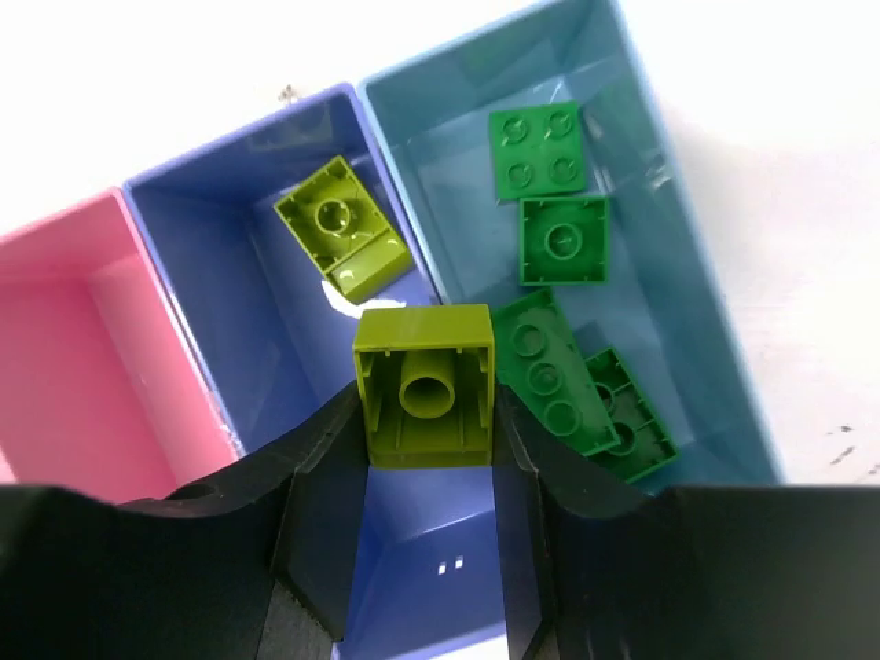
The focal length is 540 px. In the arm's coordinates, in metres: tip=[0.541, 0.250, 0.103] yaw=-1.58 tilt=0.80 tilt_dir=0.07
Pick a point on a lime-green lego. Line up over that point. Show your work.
Lime-green lego: at (422, 358)
Going straight down, the gripper lands at: (431, 395)
Gap right in the image ≈ 0.001 m
Gap up in the image ≈ 0.013 m
Image right, in the arm's axes = (cos(yaw), sin(yaw)) = (cos(-1.58), sin(-1.58)) = (-0.009, -1.000)
Image up, in the arm's axes = (-sin(yaw), cos(yaw)) = (1.000, -0.009)
Move = gap right × image right + gap up × image up = 0.001 × (-0.009, -1.000) + 0.013 × (1.000, -0.009) = (0.013, -0.001) m
Target = tip + move = (0.541, 0.250) + (0.013, -0.001) = (0.554, 0.249) m
Distance to move = √(0.013² + (-0.001)²) = 0.013 m
Lined up already (within 0.02 m)? 0.013 < 0.02, so yes
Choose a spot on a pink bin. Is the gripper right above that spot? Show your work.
Pink bin: at (107, 415)
Going straight down, the gripper lands at: (431, 395)
Gap right in the image ≈ -0.137 m
Gap up in the image ≈ -0.022 m
Image right, in the arm's axes = (cos(yaw), sin(yaw)) = (cos(-1.58), sin(-1.58)) = (-0.009, -1.000)
Image up, in the arm's axes = (-sin(yaw), cos(yaw)) = (1.000, -0.009)
Move = gap right × image right + gap up × image up = -0.137 × (-0.009, -1.000) + (-0.022) × (1.000, -0.009) = (-0.021, 0.137) m
Target = tip + move = (0.541, 0.250) + (-0.021, 0.137) = (0.520, 0.387) m
Distance to move = √((-0.021)² + 0.137²) = 0.139 m
Lined up (within 0.02 m)? 0.139 ≥ 0.02, so no
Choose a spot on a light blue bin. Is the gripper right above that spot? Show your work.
Light blue bin: at (557, 51)
Going straight down, the gripper lands at: (431, 395)
Gap right in the image ≈ 0.037 m
Gap up in the image ≈ 0.107 m
Image right, in the arm's axes = (cos(yaw), sin(yaw)) = (cos(-1.58), sin(-1.58)) = (-0.009, -1.000)
Image up, in the arm's axes = (-sin(yaw), cos(yaw)) = (1.000, -0.009)
Move = gap right × image right + gap up × image up = 0.037 × (-0.009, -1.000) + 0.107 × (1.000, -0.009) = (0.107, -0.038) m
Target = tip + move = (0.541, 0.250) + (0.107, -0.038) = (0.648, 0.212) m
Distance to move = √(0.107² + (-0.038)²) = 0.114 m
Lined up (within 0.02 m)? 0.114 ≥ 0.02, so no
